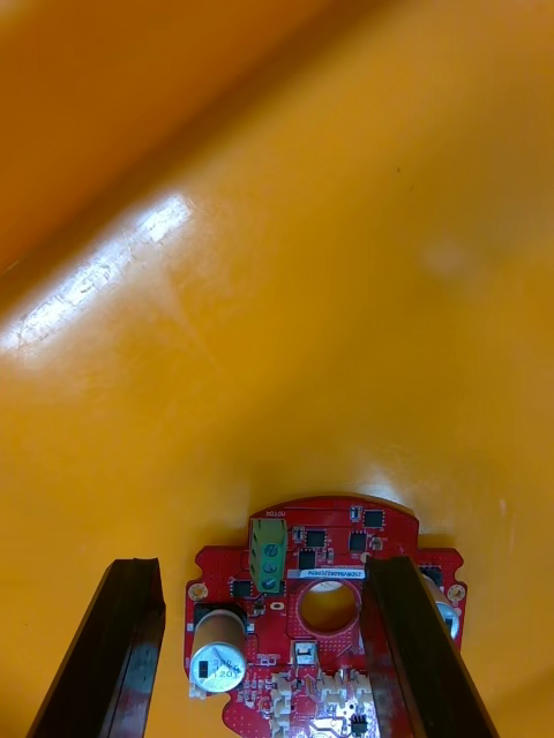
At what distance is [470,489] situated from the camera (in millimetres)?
143

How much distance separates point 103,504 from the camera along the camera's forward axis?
13.8 cm

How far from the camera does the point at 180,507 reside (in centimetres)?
14.0

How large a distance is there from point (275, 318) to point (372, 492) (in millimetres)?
63

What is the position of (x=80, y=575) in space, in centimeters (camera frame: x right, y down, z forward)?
(-6.0, 7.0, 14.5)

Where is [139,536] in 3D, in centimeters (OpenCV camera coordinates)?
(-4.0, 5.6, 14.2)

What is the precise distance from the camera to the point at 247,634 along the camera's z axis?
0.468ft

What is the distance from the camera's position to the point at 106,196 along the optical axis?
11.5 cm

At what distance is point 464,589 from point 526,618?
0.035 meters

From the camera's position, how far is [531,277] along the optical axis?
0.125 m

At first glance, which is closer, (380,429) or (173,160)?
(173,160)

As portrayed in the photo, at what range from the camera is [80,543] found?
0.464 ft

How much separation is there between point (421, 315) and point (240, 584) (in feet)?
0.322

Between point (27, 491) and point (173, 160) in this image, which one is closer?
point (173, 160)

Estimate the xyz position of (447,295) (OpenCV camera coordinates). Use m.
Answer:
(0.050, -0.017, 0.126)

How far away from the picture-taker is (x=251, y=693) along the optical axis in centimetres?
14.7

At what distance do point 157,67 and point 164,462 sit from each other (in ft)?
0.344

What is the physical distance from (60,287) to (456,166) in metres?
0.108

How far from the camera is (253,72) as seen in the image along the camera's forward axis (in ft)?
0.355

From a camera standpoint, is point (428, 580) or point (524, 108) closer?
point (524, 108)

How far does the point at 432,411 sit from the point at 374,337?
0.097 feet
